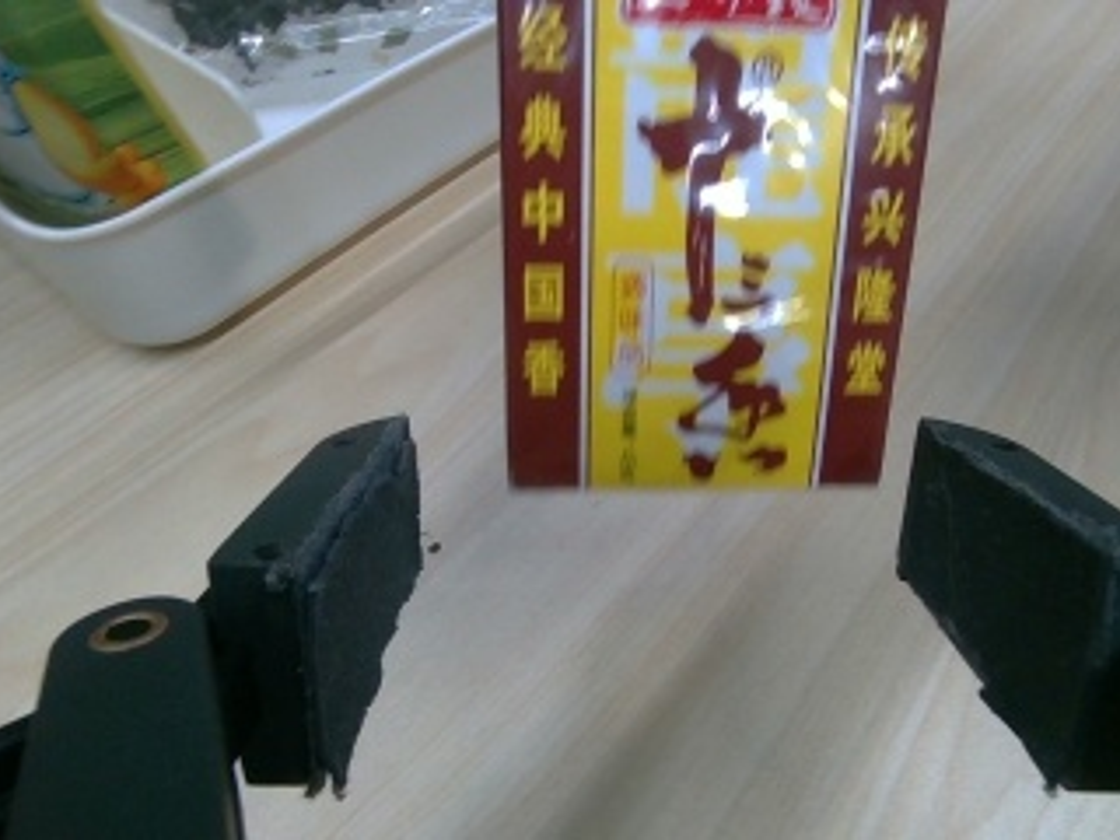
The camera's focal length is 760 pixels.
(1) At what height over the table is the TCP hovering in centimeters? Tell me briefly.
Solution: The fingertips are 7.1 centimeters off the table.
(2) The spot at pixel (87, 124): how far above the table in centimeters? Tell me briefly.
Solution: Relative to the table, the height of the spot at pixel (87, 124) is 6.7 centimeters.
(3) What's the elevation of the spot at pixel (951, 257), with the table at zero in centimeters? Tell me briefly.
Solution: Measured up from the table, the spot at pixel (951, 257) is at 0.0 centimeters.
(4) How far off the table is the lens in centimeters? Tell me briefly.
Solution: The lens's height over the table is 16.7 centimeters.
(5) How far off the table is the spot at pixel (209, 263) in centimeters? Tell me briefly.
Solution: Measured up from the table, the spot at pixel (209, 263) is at 2.8 centimeters.
